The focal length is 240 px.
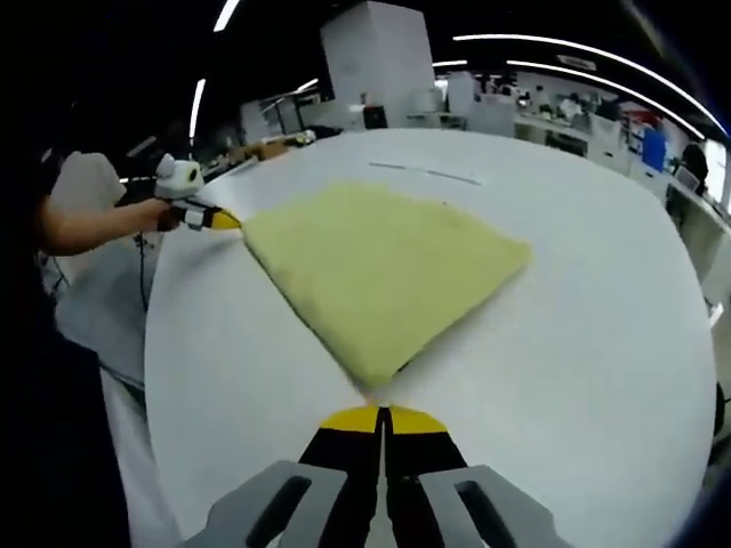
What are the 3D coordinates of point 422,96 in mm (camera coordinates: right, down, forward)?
(470, -2112, 1937)

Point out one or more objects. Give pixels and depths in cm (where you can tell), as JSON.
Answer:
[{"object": "white round table", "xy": [594, 343]}, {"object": "yellow garment", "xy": [377, 268], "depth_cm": 22.5}]

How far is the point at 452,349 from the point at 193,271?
0.402m

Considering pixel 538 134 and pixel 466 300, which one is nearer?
pixel 466 300

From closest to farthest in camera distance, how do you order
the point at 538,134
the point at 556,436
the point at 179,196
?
1. the point at 556,436
2. the point at 179,196
3. the point at 538,134

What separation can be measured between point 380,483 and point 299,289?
0.590 feet

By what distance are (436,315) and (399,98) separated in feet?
10.292

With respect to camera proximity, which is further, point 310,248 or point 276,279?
point 310,248

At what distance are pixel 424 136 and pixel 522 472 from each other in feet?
3.208

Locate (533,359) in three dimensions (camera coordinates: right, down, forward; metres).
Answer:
(0.106, 0.045, 0.137)

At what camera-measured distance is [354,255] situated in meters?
0.248

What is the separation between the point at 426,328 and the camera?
0.549ft

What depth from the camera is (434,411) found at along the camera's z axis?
0.422 feet

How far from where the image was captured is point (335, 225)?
30.4 cm

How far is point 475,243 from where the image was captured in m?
0.225

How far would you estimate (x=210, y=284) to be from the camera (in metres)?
0.272

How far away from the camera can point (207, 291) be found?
0.263m

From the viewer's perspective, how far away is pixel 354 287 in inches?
8.36
